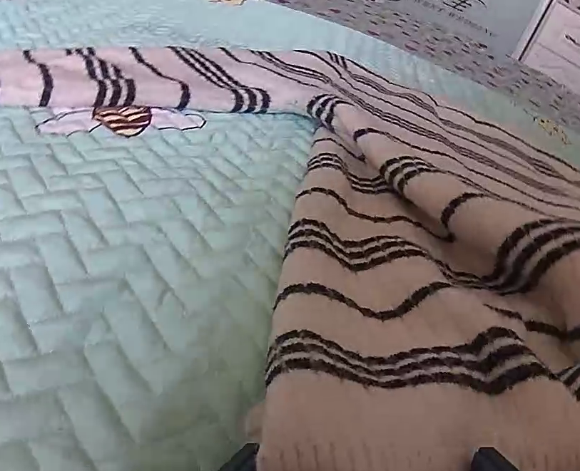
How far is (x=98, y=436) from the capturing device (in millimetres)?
142

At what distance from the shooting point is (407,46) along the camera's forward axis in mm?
948

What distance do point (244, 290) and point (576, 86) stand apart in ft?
8.494

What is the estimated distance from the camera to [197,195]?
27.0 cm

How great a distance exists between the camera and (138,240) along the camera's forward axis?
228 millimetres

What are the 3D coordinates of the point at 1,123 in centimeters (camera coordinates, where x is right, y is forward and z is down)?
(-17.2, 28.0, -7.2)

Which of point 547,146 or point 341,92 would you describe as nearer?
point 341,92

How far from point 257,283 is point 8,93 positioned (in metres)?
0.214

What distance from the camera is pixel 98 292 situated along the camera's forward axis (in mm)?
192

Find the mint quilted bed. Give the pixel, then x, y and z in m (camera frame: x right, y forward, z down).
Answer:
[23, 272], at (-0.104, 0.188, 0.010)

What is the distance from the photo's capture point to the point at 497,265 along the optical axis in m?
0.223

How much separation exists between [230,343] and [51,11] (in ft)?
1.554

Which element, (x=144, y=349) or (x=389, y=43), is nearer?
(x=144, y=349)

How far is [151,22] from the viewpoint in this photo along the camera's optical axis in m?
0.534

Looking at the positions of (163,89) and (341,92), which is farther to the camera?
(341,92)

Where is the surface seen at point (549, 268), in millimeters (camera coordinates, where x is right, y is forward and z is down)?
(108, 204, 12)

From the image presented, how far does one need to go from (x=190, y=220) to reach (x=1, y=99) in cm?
16.6

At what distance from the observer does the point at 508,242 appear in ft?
0.716
